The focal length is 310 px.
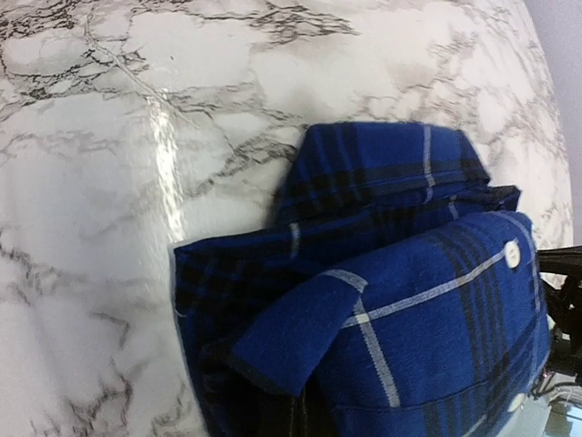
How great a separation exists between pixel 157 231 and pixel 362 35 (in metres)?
0.16

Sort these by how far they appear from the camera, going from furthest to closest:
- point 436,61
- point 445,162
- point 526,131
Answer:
point 526,131 → point 436,61 → point 445,162

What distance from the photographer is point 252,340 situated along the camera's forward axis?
0.08 metres

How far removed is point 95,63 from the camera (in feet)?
0.31

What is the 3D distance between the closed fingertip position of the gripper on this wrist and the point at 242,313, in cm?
3.6

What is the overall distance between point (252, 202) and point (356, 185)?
4.5 centimetres

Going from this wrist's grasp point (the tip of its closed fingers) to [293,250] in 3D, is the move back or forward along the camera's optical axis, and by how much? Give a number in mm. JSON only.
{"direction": "forward", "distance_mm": 25}

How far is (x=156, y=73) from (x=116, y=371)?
0.402ft

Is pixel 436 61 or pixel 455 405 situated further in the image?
pixel 436 61

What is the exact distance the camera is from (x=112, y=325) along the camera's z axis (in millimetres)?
100

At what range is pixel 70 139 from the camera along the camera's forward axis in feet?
0.30

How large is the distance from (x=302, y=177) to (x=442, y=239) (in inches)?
2.47

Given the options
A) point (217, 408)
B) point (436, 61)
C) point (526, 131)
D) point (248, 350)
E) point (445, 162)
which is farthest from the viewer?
point (526, 131)

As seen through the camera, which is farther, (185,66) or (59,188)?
(185,66)

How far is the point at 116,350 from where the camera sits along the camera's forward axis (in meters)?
0.10

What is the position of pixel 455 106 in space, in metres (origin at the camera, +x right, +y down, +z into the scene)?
(0.124, -0.093, 0.207)

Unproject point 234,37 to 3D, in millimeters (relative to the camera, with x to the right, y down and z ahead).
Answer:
(-29, -86, 122)

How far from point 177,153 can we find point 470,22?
1.048 feet

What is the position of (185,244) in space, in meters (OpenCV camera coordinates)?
(-0.044, 0.008, 0.115)

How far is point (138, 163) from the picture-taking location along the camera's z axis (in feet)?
0.35

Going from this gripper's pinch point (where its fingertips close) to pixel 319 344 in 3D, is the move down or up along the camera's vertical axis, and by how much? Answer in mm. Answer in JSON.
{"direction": "up", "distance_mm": 20}

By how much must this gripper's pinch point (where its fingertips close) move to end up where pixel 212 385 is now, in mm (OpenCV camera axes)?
(-36, 13, 19)

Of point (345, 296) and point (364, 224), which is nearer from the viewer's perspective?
point (345, 296)

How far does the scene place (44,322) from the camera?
0.09 metres

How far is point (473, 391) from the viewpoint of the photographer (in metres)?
0.09

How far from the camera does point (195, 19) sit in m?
0.11

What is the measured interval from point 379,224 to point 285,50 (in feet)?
0.31
